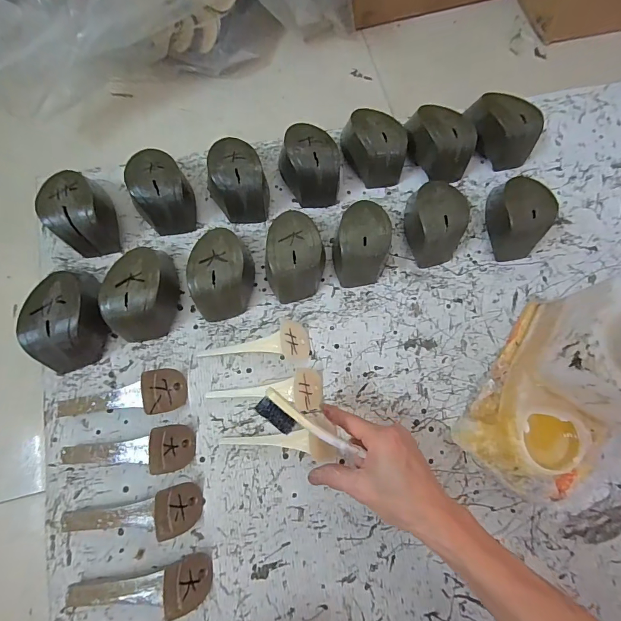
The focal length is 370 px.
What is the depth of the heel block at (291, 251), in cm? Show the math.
Edge pixels: (296, 210), (293, 302)
Physical size ≈ 11.5 cm
Size in the image = √((296 - 293)² + (302 - 210)²) = 92 px
Distance = focal length × physical size / size in the image = 370 × 11.5 / 92 = 46.2 cm
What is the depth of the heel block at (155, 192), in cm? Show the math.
Edge pixels: (140, 151), (182, 234)
Physical size ≈ 12.1 cm
Size in the image = √((182 - 140)² + (234 - 151)²) = 93 px
Distance = focal length × physical size / size in the image = 370 × 12.1 / 93 = 48.1 cm
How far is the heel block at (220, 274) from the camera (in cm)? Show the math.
Edge pixels: (220, 227), (220, 321)
Physical size ≈ 11.4 cm
Size in the image = 321 - 227 = 94 px
Distance = focal length × physical size / size in the image = 370 × 11.4 / 94 = 44.9 cm
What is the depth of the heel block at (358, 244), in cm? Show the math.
Edge pixels: (370, 201), (351, 287)
Physical size ≈ 11.3 cm
Size in the image = √((370 - 351)² + (287 - 201)²) = 88 px
Distance = focal length × physical size / size in the image = 370 × 11.3 / 88 = 47.5 cm
